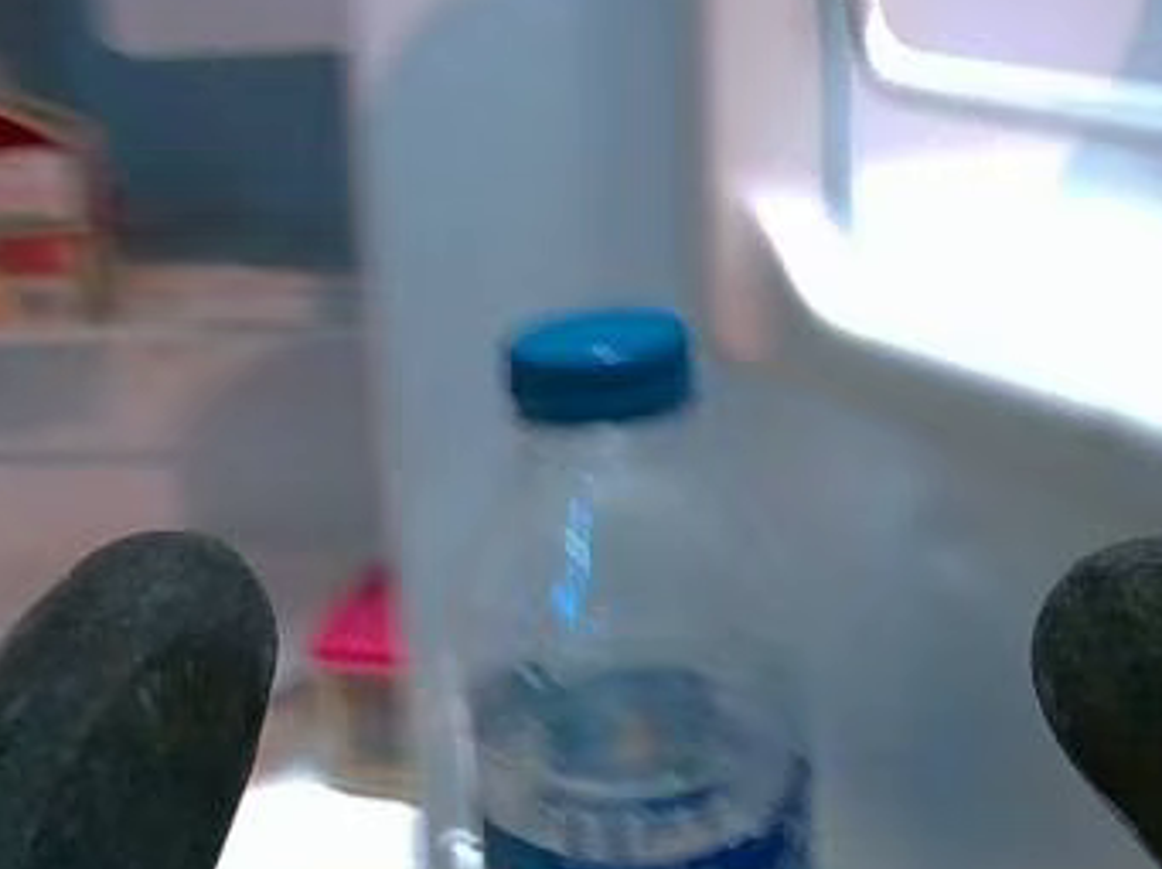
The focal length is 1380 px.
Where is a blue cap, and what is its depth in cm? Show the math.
Pixel: (591, 362)
Opposite edges: (508, 372), (689, 360)
Apparent size = sqrt((689 - 508)^2 + (372 - 360)^2) = 181 px
Real size: about 2.8 cm
Distance = focal length * real size / apparent size = 1380 * 2.8 / 181 = 21.3 cm
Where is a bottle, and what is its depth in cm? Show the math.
Pixel: (638, 765)
Opposite edges: (485, 846), (807, 811)
Apparent size = sqrt((807 - 485)^2 + (846 - 811)^2) = 324 px
Real size: about 5.8 cm
Distance = focal length * real size / apparent size = 1380 * 5.8 / 324 = 24.7 cm
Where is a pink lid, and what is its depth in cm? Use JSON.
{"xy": [356, 642], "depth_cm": 52.7}
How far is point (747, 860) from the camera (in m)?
0.23
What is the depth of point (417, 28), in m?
0.27
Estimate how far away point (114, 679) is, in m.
0.08
